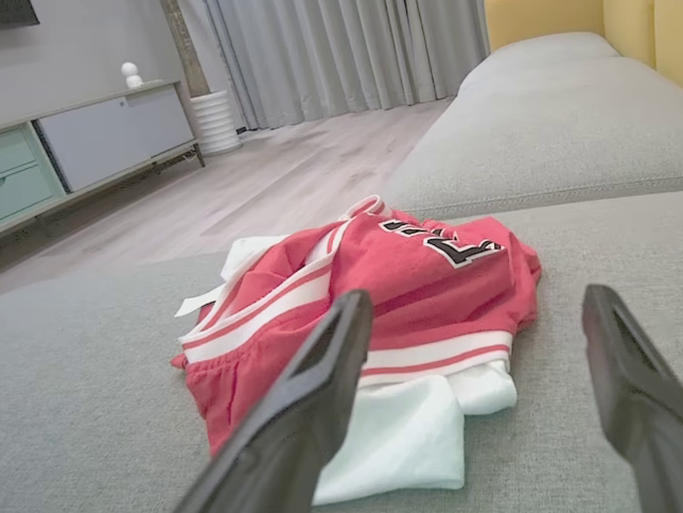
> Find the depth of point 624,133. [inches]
25.7 inches
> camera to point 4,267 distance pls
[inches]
90.9 inches
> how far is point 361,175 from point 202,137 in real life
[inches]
60.3 inches
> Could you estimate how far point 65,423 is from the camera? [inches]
13.9 inches
